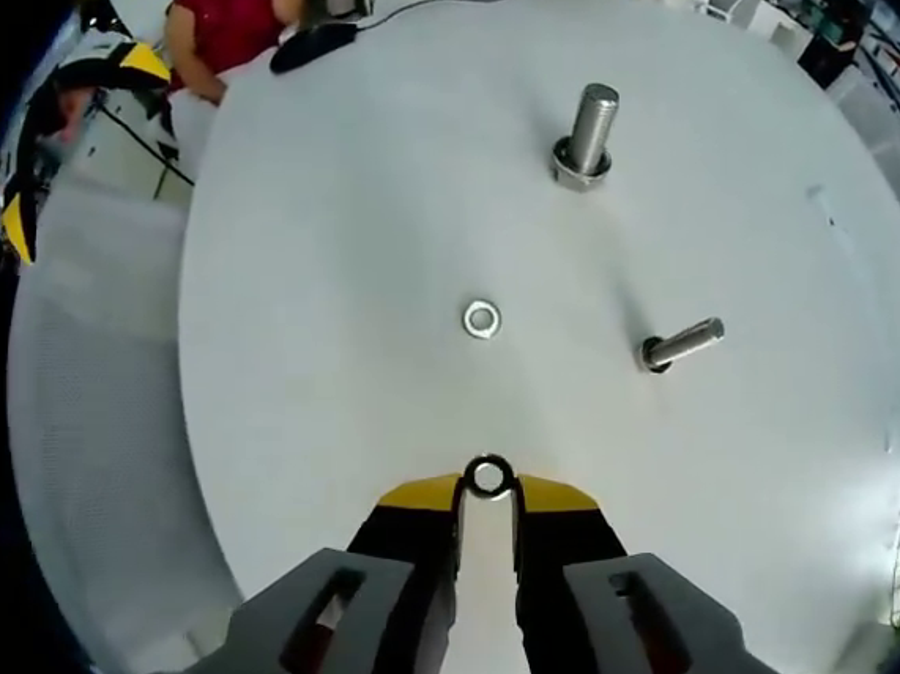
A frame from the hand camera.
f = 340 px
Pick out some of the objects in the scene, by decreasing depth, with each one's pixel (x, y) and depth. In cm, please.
1. silver metal bolt: [582, 161], 16.5 cm
2. silver metal bolt: [658, 355], 14.5 cm

